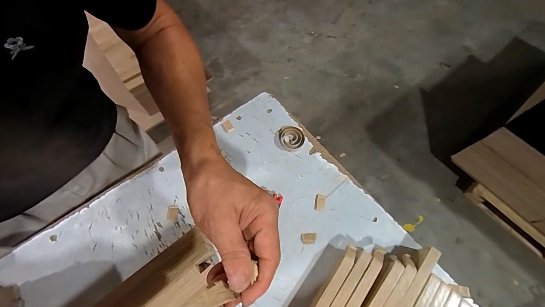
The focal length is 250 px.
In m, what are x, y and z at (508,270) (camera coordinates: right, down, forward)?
(1.103, 0.544, 1.187)

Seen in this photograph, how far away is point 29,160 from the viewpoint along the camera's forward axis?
38.1cm

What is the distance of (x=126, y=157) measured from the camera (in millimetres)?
571

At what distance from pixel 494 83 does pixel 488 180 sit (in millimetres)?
680

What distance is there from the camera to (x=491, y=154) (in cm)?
107.4

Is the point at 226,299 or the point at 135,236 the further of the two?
the point at 135,236

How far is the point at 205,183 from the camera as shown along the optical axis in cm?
22.6

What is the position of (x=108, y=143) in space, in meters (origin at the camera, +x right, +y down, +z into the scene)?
(-0.346, -0.021, 0.536)

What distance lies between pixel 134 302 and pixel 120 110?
38.3cm

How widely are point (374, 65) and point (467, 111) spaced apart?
0.63m

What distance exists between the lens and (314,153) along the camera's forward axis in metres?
0.51

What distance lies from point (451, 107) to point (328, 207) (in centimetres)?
159.4

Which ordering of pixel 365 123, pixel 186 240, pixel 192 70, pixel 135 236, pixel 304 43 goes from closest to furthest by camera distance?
pixel 192 70 < pixel 186 240 < pixel 135 236 < pixel 365 123 < pixel 304 43

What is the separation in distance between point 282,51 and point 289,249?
1614mm

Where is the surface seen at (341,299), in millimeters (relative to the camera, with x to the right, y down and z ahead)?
(96, 203, 354)

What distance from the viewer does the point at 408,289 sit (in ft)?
1.18

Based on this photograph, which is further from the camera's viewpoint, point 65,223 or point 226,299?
point 65,223

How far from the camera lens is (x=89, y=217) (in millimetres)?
451

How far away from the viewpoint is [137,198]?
46.5 cm

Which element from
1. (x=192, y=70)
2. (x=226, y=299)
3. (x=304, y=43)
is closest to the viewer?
(x=226, y=299)

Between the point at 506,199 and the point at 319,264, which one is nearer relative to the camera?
the point at 319,264

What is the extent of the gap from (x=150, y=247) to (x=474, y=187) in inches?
57.49

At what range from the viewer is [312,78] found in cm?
177.2
